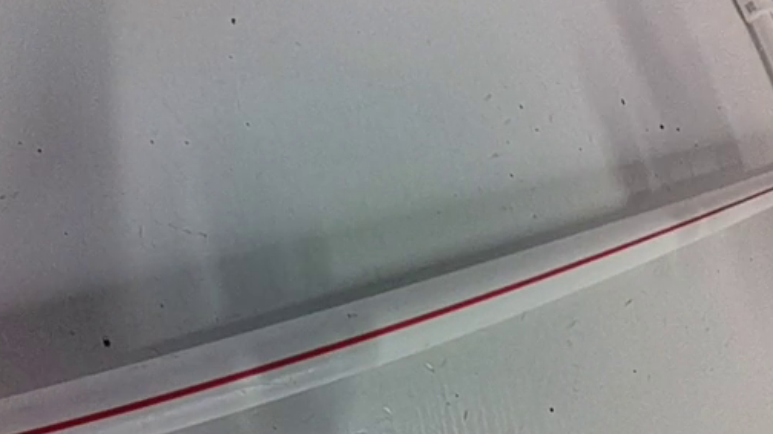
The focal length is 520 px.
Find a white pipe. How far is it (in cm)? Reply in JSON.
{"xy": [177, 391], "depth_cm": 17.4}
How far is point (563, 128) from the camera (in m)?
0.266
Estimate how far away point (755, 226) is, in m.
0.329
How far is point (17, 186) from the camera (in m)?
0.164
